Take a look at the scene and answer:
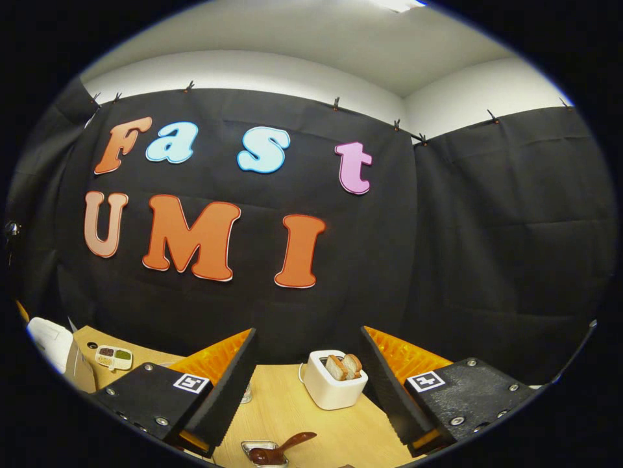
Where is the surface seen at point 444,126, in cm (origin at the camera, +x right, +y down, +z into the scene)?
(120.4, -110.4, 133.6)

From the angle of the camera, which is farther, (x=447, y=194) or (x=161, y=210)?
(x=447, y=194)

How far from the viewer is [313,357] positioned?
1.700ft

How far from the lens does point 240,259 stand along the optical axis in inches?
28.23

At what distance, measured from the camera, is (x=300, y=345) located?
30.26 inches

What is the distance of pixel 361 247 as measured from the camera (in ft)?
2.853

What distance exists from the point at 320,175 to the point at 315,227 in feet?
0.806

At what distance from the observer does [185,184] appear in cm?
66.2

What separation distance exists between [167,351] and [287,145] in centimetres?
114.4

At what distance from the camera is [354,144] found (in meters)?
0.894

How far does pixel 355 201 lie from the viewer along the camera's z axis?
87.5cm

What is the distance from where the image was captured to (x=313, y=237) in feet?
2.634

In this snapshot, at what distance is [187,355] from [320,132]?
126.7cm

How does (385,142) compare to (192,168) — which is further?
(385,142)

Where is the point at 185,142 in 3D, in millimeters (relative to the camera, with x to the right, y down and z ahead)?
(-517, -434, 659)

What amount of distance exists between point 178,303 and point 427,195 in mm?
1252

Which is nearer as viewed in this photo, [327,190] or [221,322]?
[221,322]
